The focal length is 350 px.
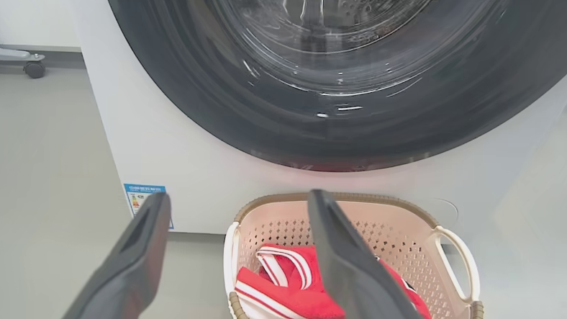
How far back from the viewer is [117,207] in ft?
2.022

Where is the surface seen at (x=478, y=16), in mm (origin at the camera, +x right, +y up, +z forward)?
(189, 140, 366)

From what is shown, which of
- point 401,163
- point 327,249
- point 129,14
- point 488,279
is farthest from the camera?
point 488,279

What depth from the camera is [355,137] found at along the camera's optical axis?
418 mm

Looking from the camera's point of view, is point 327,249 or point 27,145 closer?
point 327,249

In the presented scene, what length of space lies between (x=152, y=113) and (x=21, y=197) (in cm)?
39.4

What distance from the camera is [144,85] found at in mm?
396

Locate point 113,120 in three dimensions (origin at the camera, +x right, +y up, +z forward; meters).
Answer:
(-0.216, 0.048, 0.429)

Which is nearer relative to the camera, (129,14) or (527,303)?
(129,14)

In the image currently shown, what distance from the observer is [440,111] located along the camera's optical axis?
1.298ft

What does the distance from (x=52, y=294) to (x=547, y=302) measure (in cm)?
72.4

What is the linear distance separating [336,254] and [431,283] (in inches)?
17.66

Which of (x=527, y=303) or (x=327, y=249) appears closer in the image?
(x=327, y=249)

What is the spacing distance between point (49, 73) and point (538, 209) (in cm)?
125.5

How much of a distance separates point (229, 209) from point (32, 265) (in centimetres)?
31.9

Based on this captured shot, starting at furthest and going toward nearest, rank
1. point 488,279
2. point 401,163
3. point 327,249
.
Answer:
point 488,279
point 401,163
point 327,249

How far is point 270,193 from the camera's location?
0.519 metres

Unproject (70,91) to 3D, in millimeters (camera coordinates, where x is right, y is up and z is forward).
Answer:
(-585, 186, 905)

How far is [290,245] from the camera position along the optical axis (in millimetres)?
542

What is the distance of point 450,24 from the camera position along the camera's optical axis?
385 millimetres

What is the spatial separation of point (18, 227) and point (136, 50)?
0.435 metres

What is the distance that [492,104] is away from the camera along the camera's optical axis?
0.384 metres

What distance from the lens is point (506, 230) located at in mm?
686
